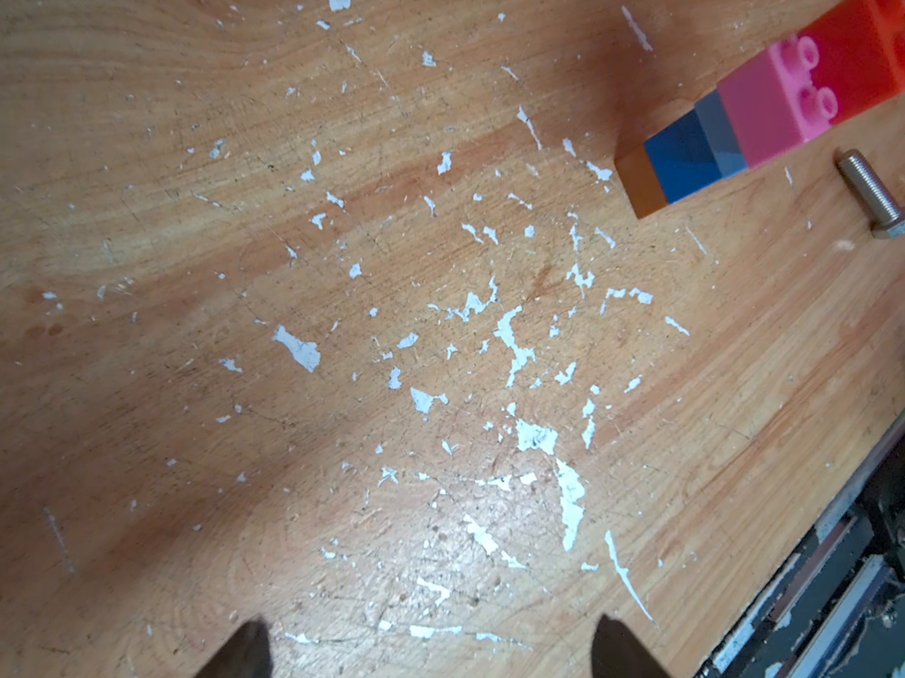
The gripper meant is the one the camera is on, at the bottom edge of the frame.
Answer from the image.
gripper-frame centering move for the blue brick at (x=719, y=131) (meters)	right: 0.115, up: 0.085
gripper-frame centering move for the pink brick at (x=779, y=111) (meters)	right: 0.119, up: 0.091
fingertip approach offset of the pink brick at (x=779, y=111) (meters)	0.116
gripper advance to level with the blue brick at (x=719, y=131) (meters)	0.142
